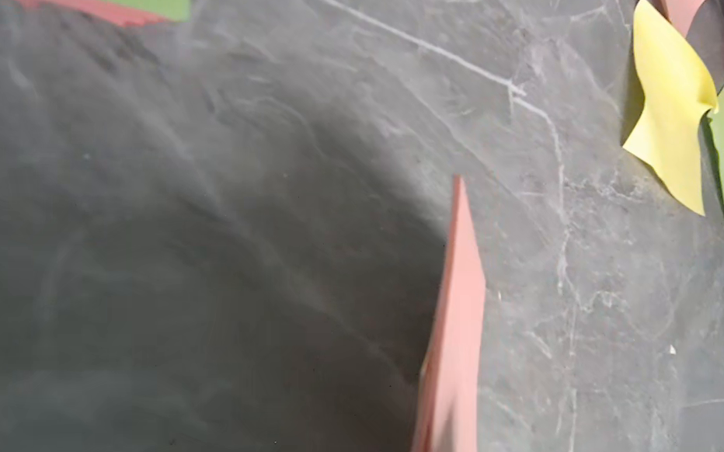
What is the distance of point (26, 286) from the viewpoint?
0.098 meters

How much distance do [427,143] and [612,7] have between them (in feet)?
0.417

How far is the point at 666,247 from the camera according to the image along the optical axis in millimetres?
224

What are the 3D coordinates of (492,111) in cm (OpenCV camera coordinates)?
(4.2, -3.5, 16.2)

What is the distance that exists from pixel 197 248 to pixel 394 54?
6.9cm

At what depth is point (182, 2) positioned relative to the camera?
0.111 meters

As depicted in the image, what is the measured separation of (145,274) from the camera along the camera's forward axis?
0.107 meters

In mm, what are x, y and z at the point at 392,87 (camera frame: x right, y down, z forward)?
(9, -35, 140)

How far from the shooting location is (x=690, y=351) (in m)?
0.234

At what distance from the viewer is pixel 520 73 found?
0.170 metres

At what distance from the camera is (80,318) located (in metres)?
0.102

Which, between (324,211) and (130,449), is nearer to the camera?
(130,449)

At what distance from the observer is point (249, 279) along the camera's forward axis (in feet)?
0.386

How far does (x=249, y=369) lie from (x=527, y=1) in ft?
0.469

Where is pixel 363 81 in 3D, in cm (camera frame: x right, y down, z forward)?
(0.1, -3.5, 13.5)

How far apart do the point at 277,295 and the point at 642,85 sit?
0.602ft

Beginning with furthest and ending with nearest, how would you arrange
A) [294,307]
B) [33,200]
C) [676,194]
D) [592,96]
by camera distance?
1. [676,194]
2. [592,96]
3. [294,307]
4. [33,200]

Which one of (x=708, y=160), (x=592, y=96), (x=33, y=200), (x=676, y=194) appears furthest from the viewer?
(x=708, y=160)

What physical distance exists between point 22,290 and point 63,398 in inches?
0.72

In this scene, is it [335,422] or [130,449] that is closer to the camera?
[130,449]

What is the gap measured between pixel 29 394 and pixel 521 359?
0.125 meters

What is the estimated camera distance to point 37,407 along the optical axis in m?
0.098
